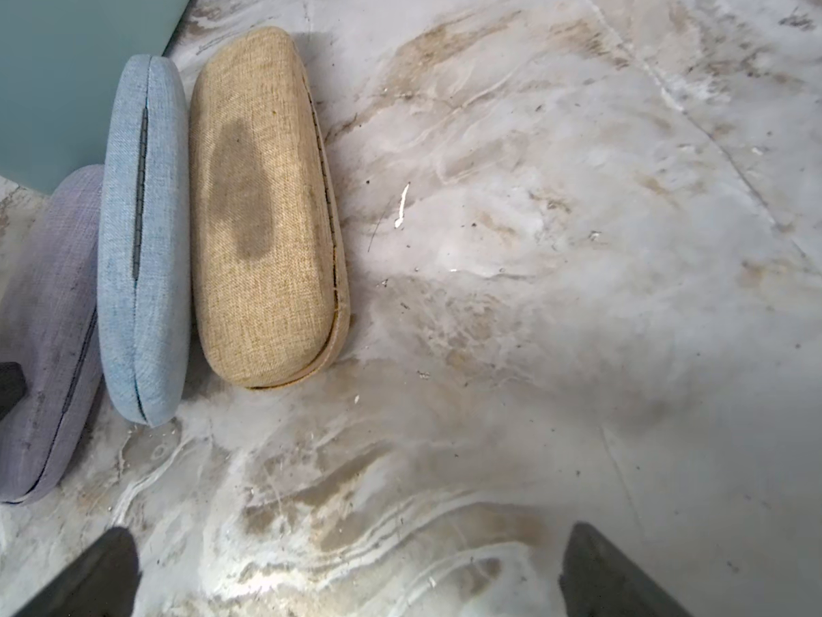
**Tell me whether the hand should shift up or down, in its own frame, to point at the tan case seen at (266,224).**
You'd move up.

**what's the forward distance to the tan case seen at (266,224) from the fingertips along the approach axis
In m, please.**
I'd say 0.107 meters.

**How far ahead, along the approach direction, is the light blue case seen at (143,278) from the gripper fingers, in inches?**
3.8 inches ahead.

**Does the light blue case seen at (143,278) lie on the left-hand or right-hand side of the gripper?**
Should be left.

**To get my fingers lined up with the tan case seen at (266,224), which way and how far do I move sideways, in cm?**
Best guess: 3.4 centimeters to the left.

